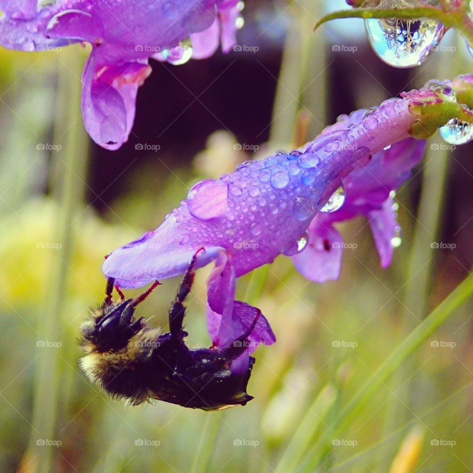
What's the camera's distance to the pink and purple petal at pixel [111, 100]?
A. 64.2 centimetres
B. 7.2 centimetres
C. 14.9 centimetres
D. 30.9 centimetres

B

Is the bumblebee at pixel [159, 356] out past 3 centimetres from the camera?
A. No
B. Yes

B

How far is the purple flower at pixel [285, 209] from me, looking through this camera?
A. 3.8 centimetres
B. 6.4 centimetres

B

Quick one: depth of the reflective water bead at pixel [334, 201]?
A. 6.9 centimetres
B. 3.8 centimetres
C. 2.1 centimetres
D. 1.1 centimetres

A

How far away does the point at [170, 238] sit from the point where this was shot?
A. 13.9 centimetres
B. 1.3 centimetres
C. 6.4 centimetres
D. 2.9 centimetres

C

